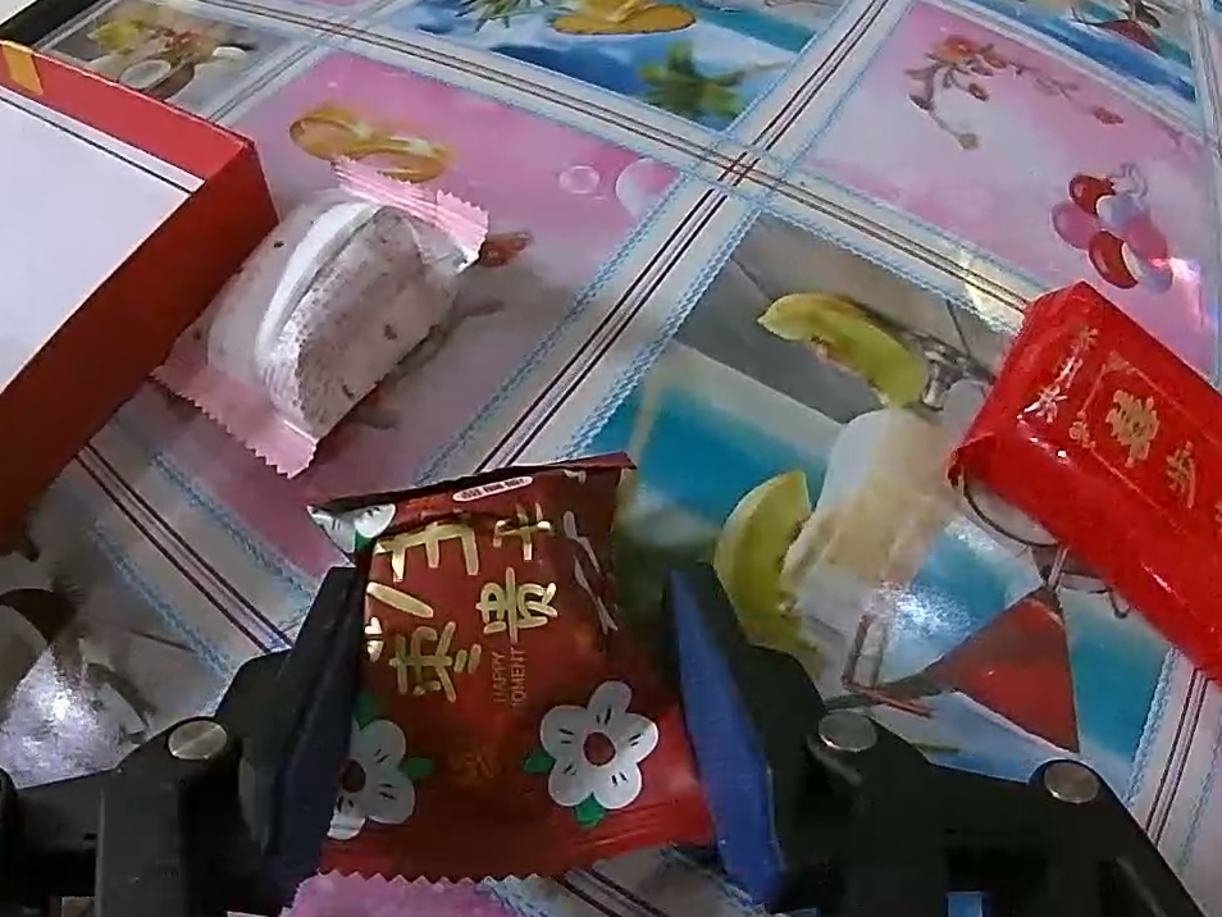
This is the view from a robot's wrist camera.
Q1. If the robot collected items in top-down order as shown in the photo, which of the matching flower-printed red packet at (519, 738) or the pink packet at (363, 270) would be collected later?
A1. the matching flower-printed red packet

Q2. On a centred gripper, which side is a bumper pad against the pink packet at (363, 270) least needed, left or right?
A2. right

Q3. A graduated filter darkens the photo progressively toward its top edge. Which of the matching flower-printed red packet at (519, 738) or the pink packet at (363, 270) gets darkened more?
A3. the pink packet

Q4. If the camera's view of one object were obstructed by the other after lining them up, which would be doing the obstructing, the pink packet at (363, 270) or the matching flower-printed red packet at (519, 738)?
A4. the matching flower-printed red packet

Q5. If the camera turned toward the pink packet at (363, 270) and badly overshot, from which edge of the view would the pink packet at (363, 270) leave, right or left?
A5. right

Q6. If depth is the z coordinate along the optical axis, pointing away from the lens, is the depth of the matching flower-printed red packet at (519, 738) higher than that of the pink packet at (363, 270)?
A6. no

